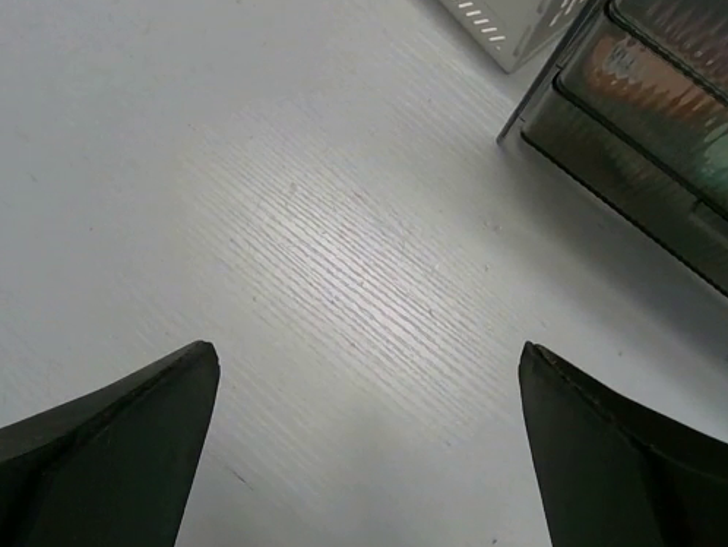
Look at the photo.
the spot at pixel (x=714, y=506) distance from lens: 6.0 cm.
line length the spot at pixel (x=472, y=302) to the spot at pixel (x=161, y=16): 22.5 cm.
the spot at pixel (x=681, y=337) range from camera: 29.2 cm.
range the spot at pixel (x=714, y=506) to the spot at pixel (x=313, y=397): 22.7 cm.
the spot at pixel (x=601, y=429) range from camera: 9.3 cm.
